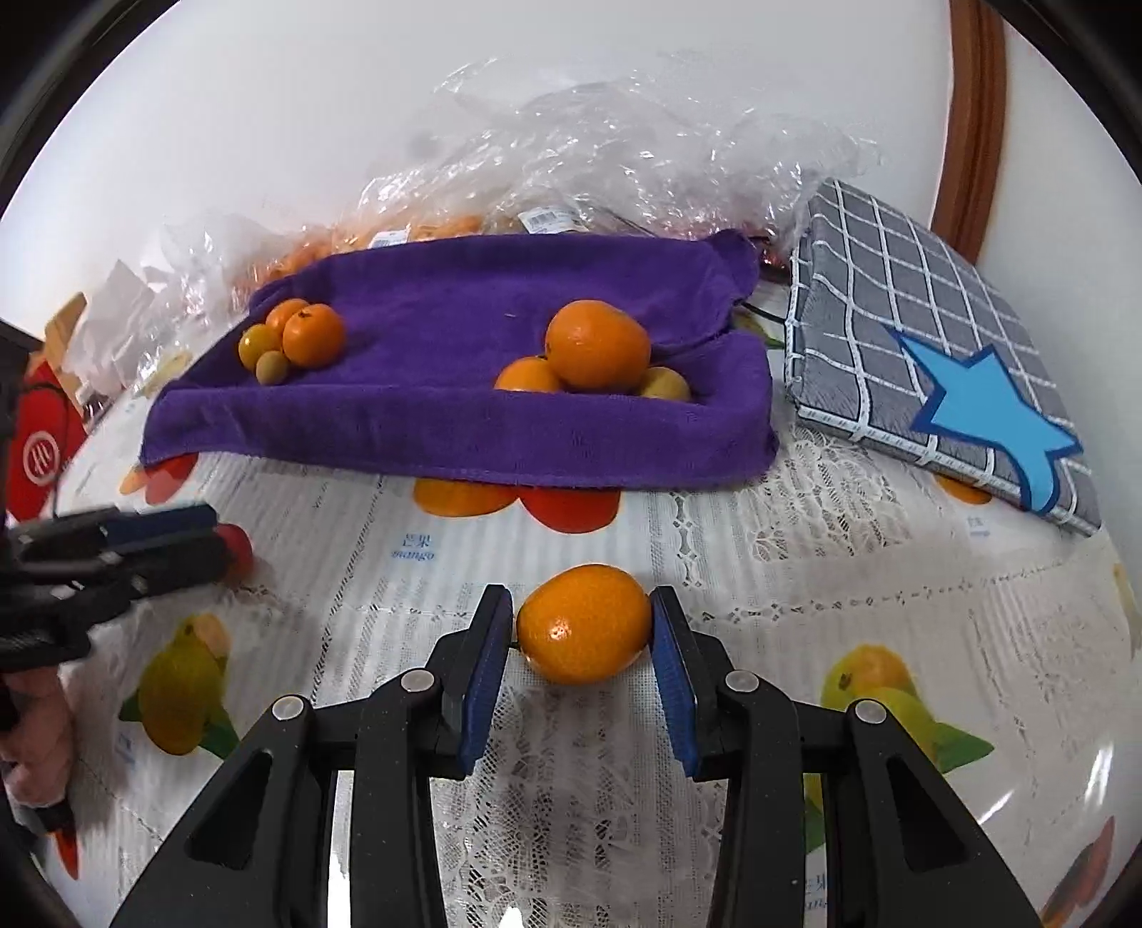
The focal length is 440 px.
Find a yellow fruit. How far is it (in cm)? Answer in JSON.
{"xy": [584, 626], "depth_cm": 10.1}
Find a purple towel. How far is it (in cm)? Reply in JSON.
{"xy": [437, 317], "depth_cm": 26.6}
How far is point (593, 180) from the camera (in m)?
0.317
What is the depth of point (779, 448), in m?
0.180
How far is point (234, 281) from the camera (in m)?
0.305
